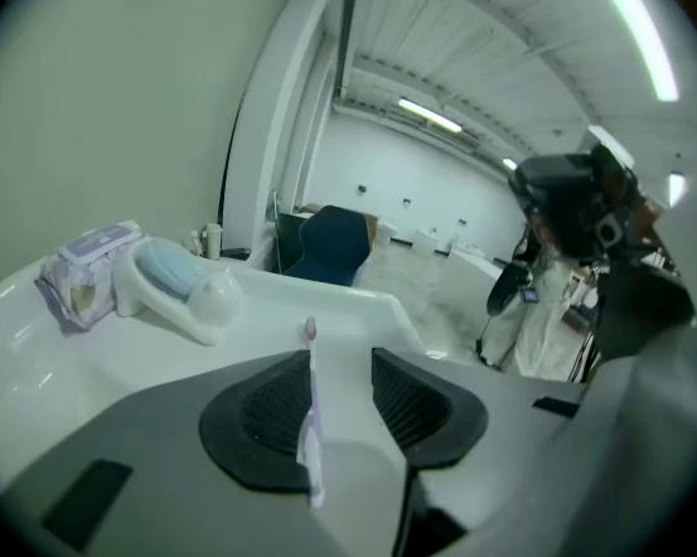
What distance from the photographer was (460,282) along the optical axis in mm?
2167

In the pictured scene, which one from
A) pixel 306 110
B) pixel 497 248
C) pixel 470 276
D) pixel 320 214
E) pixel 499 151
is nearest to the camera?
pixel 320 214

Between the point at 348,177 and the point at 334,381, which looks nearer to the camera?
the point at 334,381

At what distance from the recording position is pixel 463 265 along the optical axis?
7.159ft

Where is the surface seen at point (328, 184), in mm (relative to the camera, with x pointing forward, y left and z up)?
(3557, 408, 1913)

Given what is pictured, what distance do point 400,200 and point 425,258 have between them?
1377 millimetres

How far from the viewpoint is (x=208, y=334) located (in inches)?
6.29

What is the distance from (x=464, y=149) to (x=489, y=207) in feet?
5.868

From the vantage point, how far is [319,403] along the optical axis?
0.146 meters

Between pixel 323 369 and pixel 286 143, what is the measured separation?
1.896 m

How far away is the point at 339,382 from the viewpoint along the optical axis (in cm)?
17.0

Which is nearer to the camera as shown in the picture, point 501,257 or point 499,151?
point 499,151

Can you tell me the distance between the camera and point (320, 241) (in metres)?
1.111

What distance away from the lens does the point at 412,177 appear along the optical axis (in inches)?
143.05

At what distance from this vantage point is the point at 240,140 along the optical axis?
721 mm

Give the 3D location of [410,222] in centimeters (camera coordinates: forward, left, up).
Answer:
(410.1, -142.2, 127.0)

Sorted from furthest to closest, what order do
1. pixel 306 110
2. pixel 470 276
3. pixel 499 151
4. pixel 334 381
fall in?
1. pixel 499 151
2. pixel 470 276
3. pixel 306 110
4. pixel 334 381

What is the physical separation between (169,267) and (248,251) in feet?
3.061

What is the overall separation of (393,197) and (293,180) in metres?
2.758

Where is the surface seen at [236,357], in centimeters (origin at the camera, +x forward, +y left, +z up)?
(15.7, 10.4, -7.6)

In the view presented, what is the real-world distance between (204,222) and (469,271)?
99.50 inches

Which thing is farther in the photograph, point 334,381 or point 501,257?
point 501,257

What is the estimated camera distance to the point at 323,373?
0.173m
